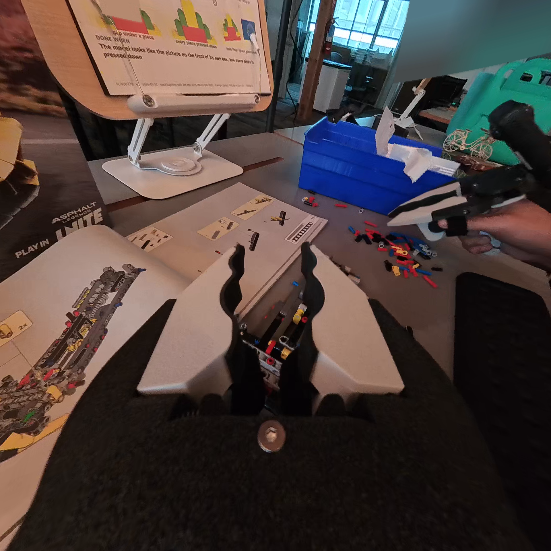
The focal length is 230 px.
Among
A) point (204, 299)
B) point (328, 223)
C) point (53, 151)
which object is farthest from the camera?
point (328, 223)

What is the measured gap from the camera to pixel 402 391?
6.3 centimetres

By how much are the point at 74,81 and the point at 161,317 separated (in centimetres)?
31.1

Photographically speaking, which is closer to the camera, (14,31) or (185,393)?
(185,393)

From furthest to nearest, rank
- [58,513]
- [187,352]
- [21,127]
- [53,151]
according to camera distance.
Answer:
[53,151] → [21,127] → [187,352] → [58,513]

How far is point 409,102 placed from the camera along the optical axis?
14.724 feet

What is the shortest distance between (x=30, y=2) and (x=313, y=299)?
1.182 feet

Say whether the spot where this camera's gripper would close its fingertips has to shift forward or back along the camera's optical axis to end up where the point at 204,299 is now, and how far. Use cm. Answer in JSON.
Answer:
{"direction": "back", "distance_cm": 5.9}

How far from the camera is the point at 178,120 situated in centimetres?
272.6

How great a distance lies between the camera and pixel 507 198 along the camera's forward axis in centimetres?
28.2

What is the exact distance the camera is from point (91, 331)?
195 mm

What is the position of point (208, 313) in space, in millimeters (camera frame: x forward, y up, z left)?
(87, -14, 25)

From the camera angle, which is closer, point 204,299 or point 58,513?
point 58,513

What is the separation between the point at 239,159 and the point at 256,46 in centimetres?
20.5

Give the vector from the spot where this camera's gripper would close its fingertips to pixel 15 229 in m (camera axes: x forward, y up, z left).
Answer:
(0.065, 0.029, 0.246)

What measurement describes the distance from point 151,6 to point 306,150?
0.898ft

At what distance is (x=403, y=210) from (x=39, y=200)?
1.537 feet

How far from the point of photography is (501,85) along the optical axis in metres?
0.890

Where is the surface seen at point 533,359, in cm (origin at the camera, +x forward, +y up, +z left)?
(23.9, -8.7, -26.7)

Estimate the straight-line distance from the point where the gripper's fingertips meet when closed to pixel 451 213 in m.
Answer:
0.291

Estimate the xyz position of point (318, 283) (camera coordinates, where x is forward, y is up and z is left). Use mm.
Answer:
(104, -4, -19)

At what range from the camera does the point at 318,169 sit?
451 mm

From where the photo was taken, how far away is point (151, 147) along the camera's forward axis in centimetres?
200.3

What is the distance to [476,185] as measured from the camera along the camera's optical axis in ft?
1.022

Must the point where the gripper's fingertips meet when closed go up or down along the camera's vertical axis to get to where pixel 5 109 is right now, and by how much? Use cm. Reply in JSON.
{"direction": "up", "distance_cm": 11.8}

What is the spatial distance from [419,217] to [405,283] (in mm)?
100

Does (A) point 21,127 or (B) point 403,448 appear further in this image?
(A) point 21,127
